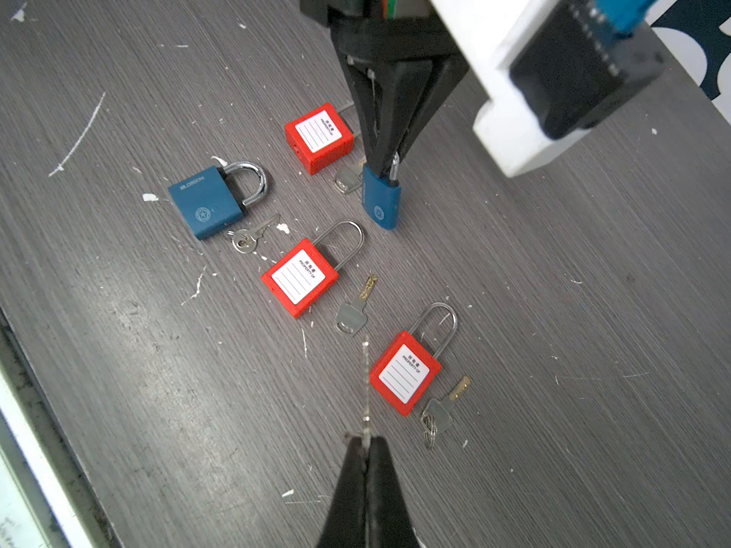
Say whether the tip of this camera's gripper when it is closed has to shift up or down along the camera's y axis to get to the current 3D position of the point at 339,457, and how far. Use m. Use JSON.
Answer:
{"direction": "down", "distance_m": 0.076}

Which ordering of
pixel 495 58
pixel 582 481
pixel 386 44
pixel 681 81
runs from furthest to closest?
pixel 681 81, pixel 582 481, pixel 386 44, pixel 495 58

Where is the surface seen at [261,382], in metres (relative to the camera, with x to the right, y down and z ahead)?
(-0.078, 0.076, 0.230)

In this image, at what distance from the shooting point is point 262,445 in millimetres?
221

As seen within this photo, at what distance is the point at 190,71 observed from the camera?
0.28m

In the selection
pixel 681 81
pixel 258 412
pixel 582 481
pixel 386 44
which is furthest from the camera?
pixel 681 81

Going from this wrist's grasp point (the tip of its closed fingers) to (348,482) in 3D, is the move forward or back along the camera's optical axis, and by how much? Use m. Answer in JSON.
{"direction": "back", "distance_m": 0.020}

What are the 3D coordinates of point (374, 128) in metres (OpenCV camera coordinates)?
(0.006, -0.087, 0.197)

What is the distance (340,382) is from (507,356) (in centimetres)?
14.5

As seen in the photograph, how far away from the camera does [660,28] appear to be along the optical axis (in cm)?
40.1

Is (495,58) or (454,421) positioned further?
(454,421)

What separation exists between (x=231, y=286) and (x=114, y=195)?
114mm

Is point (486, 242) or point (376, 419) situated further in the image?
point (486, 242)

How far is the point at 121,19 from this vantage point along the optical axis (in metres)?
0.28

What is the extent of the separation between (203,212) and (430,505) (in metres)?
0.27

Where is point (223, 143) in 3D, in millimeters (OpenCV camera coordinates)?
(-122, -105, 267)

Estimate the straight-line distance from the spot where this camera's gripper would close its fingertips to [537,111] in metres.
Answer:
0.12

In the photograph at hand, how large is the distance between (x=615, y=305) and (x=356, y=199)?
26.3 centimetres

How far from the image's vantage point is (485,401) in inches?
9.91

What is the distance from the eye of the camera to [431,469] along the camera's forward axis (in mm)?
234

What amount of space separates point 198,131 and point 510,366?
327 mm

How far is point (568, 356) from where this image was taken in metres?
0.27

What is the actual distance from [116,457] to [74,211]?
0.17 metres

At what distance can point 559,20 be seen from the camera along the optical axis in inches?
3.60

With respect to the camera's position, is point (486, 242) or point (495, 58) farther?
point (486, 242)

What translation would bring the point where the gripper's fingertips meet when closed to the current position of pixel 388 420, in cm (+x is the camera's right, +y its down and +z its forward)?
(1.8, 5.5, 14.3)

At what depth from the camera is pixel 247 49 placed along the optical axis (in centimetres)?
29.1
